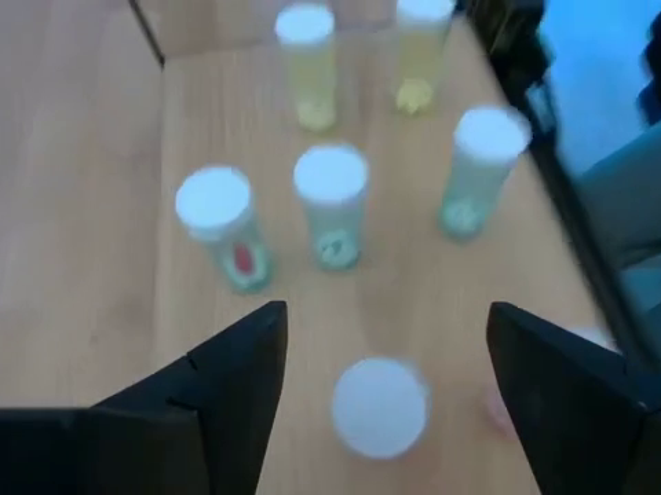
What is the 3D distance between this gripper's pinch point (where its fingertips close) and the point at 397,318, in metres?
0.091

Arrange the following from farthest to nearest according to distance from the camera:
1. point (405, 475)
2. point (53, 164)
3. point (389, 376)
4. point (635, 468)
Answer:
1. point (53, 164)
2. point (405, 475)
3. point (389, 376)
4. point (635, 468)

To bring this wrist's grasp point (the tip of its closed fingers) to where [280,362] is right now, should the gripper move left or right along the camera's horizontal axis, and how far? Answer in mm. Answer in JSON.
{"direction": "left", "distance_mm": 25}

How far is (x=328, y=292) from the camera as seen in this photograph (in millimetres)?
205

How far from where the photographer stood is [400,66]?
238mm

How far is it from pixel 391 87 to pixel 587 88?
1.441m

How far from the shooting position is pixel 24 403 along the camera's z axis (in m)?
0.235

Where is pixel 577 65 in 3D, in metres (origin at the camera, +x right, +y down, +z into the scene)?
(0.825, -0.609, 1.455)

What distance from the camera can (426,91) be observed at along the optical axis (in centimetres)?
24.1

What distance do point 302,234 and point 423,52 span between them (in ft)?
0.349

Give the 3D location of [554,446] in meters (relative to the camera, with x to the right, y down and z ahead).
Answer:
(0.040, 0.035, 0.077)

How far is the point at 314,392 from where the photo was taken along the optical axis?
0.185m

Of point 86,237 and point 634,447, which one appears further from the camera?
point 86,237

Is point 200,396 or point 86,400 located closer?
point 200,396

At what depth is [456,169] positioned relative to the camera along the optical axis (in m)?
0.179

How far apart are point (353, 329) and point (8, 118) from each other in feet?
1.025

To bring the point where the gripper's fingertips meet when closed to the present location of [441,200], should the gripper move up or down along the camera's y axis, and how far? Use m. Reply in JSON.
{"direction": "up", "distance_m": 0.044}

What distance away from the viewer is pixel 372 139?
247 mm

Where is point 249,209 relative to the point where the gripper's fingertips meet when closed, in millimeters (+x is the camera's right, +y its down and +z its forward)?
(-42, -33, 50)

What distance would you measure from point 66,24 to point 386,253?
1.186ft

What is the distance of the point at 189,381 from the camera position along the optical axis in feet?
0.221

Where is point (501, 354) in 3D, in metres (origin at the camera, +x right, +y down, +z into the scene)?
(0.038, 0.024, 0.097)

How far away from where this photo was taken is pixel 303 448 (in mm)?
175

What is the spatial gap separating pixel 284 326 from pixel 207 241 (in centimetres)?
6.6

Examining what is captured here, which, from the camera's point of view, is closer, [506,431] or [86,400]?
[506,431]

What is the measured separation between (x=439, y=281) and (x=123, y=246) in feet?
0.632

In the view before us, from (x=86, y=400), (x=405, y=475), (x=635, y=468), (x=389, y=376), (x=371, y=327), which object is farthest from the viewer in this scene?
(x=86, y=400)
